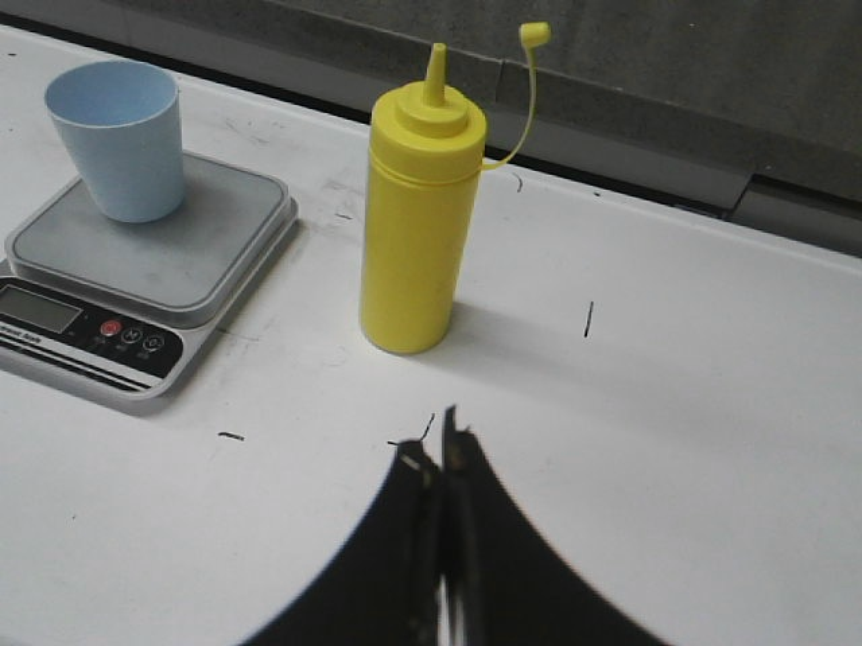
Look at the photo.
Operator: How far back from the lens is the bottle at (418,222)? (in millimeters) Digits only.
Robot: 360
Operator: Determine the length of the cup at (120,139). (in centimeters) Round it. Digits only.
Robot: 10
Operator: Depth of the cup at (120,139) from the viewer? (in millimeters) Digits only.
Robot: 388
